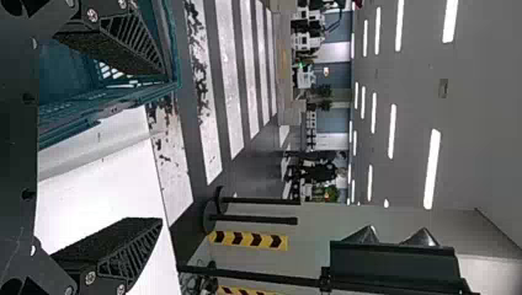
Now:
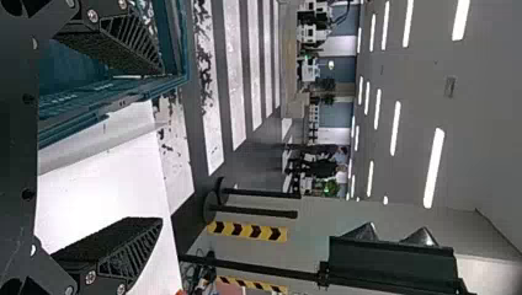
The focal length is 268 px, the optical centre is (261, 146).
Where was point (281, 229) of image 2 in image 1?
[281, 236]
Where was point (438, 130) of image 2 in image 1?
[435, 132]
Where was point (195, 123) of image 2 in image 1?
[192, 133]
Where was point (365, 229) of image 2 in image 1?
[365, 232]
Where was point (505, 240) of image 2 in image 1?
[506, 238]
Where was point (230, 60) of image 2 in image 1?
[226, 70]
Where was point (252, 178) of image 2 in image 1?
[252, 186]
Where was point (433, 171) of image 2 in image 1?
[432, 172]
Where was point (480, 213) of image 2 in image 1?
[480, 212]
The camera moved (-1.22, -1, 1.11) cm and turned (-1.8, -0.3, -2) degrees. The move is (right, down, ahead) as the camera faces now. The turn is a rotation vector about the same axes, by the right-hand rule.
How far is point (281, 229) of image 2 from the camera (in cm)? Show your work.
Match in image 1: (281, 236)
Lens distortion: small
With the camera's turn undone = (281, 236) rotated by (1.8, 0.3, 2) degrees = (279, 227)
Shift in x = 279 - 281 = -2 px, too small to triangulate
Estimated depth ≈ 254.2 cm
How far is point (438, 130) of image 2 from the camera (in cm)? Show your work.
Match in image 1: (435, 132)
Lens distortion: small
With the camera's turn undone = (435, 132) rotated by (1.8, 0.3, 2) degrees = (438, 130)
Shift in x = 438 - 438 = 0 px, too small to triangulate
Estimated depth ≈ 368.5 cm
